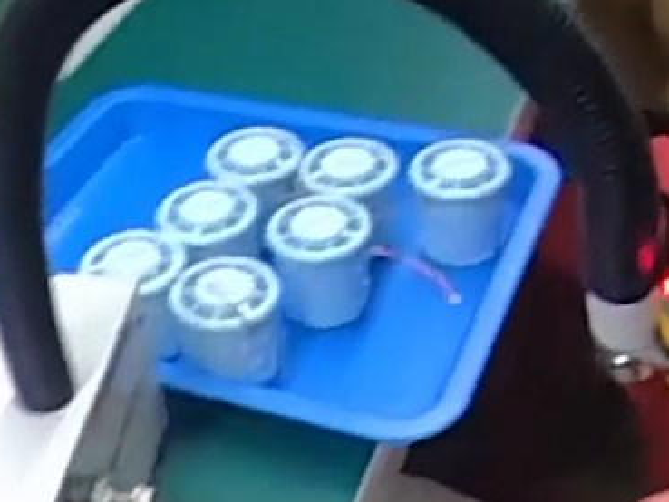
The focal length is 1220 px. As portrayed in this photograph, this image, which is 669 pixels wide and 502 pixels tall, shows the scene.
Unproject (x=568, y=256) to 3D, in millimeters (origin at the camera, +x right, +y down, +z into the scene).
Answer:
(238, 6, 1241)

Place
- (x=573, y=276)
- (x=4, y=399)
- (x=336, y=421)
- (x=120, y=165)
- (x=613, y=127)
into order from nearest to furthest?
(x=613, y=127) < (x=4, y=399) < (x=336, y=421) < (x=120, y=165) < (x=573, y=276)

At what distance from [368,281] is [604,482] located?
83.6cm

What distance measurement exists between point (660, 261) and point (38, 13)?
0.774ft

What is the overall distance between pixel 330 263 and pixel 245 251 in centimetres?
5.2

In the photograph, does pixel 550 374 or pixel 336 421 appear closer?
pixel 336 421

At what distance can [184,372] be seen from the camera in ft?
2.10

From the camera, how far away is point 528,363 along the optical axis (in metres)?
1.31

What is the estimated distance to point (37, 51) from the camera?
39.9cm

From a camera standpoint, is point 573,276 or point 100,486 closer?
point 100,486

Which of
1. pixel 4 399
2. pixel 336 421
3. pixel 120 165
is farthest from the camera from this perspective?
pixel 120 165

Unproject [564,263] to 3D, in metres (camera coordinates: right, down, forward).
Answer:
(0.237, 0.013, 1.255)

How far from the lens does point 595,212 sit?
1.453 ft

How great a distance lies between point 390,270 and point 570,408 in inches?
28.90

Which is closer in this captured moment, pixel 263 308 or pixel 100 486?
pixel 100 486

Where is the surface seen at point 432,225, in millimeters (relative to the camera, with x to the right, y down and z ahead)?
(57, -15, 711)

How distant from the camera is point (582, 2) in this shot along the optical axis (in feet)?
4.26

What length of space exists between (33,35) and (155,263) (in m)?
0.28

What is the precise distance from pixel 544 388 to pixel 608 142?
942mm

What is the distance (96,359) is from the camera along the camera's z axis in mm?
537

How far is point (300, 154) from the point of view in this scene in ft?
2.45

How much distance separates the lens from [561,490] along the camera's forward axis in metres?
1.41

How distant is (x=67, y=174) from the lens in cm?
85.4
